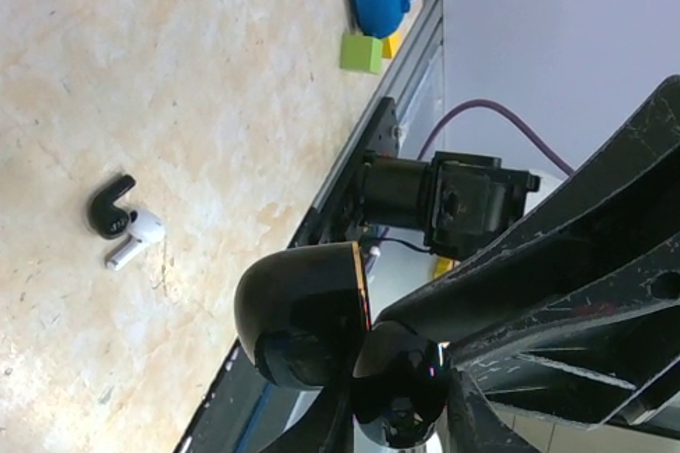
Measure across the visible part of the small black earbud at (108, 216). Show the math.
Physical size ≈ 2.6 cm
Edges: (106, 239), (113, 180)
Apparent size = √((113 − 106)² + (239 − 180)²) = 59 px
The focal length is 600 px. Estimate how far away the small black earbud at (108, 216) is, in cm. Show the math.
Distance = focal length × physical size ÷ apparent size = 600 × 2.6 ÷ 59 = 26.4 cm
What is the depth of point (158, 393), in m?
0.321
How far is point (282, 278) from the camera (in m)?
0.130
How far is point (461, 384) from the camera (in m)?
0.138
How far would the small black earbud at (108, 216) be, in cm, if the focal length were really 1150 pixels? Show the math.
Distance = focal length × physical size ÷ apparent size = 1150 × 2.6 ÷ 59 = 50.7 cm
